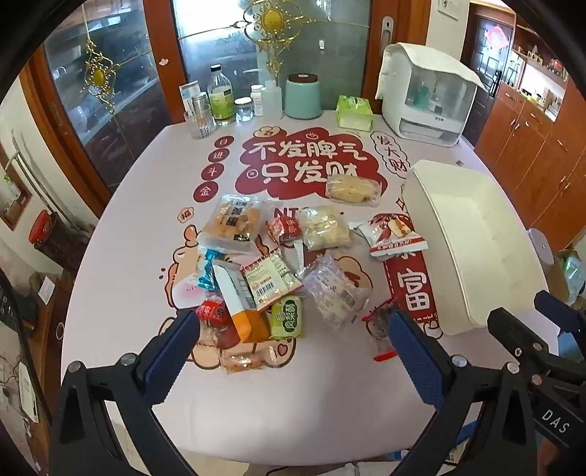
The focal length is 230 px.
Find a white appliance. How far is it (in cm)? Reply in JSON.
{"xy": [426, 91], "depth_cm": 41.5}
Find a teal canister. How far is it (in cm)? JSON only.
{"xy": [302, 90], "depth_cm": 51.4}
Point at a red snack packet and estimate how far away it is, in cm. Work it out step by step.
Position in the image: (284, 229)
Edges: (268, 235), (298, 223)
Size in the image = √((298 − 268)² + (235 − 223)²) = 32 px
Physical size ≈ 4.9 cm
Distance from the camera = focal length × physical size / size in the image = 230 × 4.9 / 32 = 35.2 cm
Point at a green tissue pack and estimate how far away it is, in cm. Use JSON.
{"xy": [352, 111], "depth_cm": 52.1}
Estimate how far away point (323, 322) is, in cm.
29.3
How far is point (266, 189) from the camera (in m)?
0.43
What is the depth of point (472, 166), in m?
0.50
